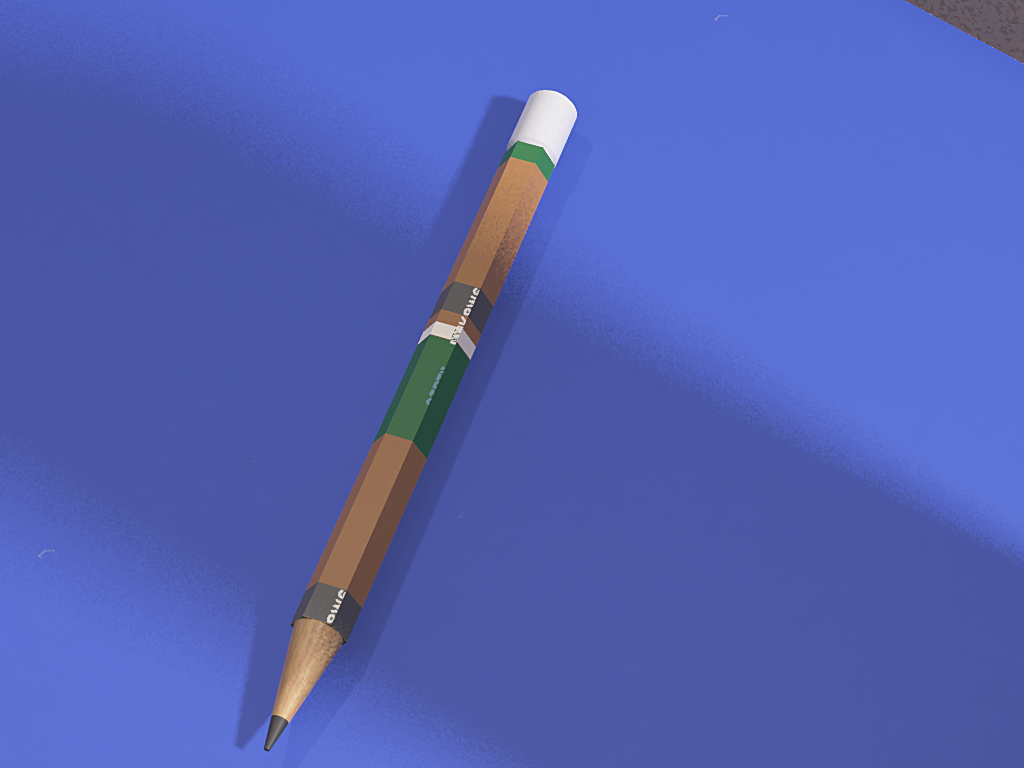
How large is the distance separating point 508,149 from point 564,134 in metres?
0.01

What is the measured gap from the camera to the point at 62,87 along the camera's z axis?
44.3 cm

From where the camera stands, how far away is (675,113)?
1.446 ft

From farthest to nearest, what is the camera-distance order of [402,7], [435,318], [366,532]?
[402,7] → [435,318] → [366,532]

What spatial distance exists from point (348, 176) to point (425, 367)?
0.05 meters

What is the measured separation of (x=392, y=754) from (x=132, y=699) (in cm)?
4.2

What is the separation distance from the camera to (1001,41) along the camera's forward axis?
1.474 ft

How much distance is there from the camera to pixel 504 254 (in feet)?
1.35

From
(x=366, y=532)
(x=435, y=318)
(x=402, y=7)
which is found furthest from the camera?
(x=402, y=7)

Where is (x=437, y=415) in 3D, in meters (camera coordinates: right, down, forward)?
(-0.012, 0.005, 0.392)

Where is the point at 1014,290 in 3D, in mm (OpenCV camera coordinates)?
(90, -17, 417)

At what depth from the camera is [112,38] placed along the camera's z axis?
45.0 cm

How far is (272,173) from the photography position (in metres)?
0.43

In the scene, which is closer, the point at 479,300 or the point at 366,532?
the point at 366,532

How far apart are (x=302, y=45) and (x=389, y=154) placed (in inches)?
1.28

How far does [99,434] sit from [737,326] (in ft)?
0.37

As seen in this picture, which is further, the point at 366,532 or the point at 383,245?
the point at 383,245

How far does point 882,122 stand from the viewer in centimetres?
44.0

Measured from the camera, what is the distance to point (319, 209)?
0.43m

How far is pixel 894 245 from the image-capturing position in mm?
423

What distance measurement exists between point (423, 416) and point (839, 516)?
71 mm

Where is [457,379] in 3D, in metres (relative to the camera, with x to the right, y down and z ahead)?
(-0.009, -0.001, 0.397)
